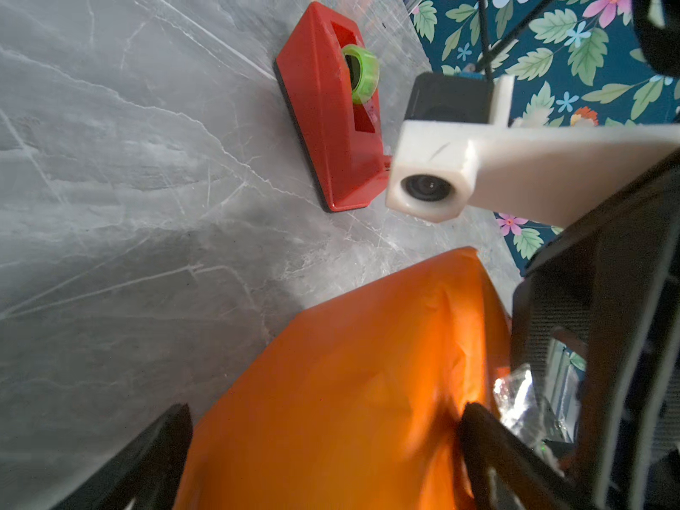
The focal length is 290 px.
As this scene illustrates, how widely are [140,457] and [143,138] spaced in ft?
0.570

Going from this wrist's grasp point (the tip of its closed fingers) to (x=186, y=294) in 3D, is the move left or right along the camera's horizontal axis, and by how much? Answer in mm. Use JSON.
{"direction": "left", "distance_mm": 88}

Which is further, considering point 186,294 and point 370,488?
point 186,294

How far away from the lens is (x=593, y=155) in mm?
79

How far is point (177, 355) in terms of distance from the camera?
15.4 cm

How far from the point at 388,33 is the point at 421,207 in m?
0.513

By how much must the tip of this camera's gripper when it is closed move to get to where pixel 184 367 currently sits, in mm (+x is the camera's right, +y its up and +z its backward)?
(-83, -8, -59)

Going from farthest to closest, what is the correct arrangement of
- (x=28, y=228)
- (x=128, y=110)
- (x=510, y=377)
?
1. (x=128, y=110)
2. (x=28, y=228)
3. (x=510, y=377)

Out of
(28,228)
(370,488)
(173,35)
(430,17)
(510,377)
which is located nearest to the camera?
(370,488)

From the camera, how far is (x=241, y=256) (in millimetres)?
195

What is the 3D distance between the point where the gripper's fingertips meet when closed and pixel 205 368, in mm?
100

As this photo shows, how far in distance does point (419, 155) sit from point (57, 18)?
231mm

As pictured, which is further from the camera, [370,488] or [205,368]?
[205,368]

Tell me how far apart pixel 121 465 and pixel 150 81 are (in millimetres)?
213

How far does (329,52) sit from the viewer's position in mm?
226

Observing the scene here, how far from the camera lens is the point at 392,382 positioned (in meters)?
0.083

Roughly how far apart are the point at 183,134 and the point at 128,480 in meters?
0.189

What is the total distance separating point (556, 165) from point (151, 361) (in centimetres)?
18.9

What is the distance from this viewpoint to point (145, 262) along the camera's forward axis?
0.157 meters

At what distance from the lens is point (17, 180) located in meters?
0.132

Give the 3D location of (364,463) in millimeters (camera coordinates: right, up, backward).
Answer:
(6, -49, -72)

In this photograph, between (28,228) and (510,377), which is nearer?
(510,377)

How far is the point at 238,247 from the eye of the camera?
0.196 meters

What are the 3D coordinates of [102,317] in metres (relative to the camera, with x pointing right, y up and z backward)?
(-0.119, -0.029, -0.138)

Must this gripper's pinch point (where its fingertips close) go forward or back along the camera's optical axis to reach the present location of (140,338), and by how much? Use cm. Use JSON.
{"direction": "forward", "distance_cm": 5.1}

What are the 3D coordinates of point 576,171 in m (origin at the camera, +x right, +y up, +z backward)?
(0.068, 0.022, -0.084)

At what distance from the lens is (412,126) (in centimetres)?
9.0
